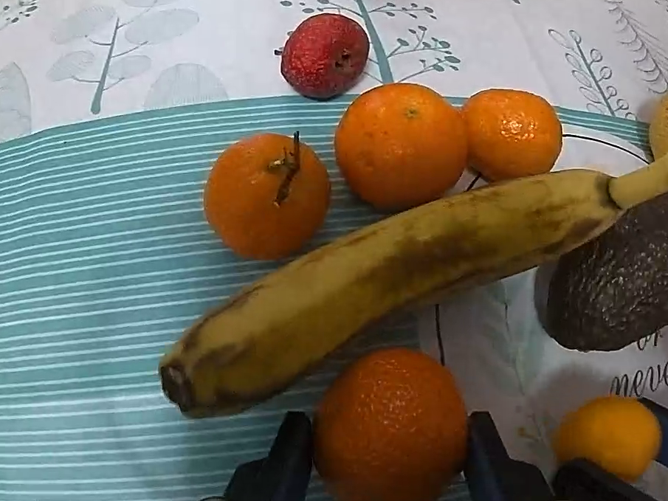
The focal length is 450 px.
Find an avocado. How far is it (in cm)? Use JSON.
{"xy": [631, 282], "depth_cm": 12.9}
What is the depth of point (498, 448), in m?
0.099
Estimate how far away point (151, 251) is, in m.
0.141
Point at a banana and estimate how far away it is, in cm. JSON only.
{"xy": [274, 332], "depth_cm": 9.6}
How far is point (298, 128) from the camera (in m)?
0.165
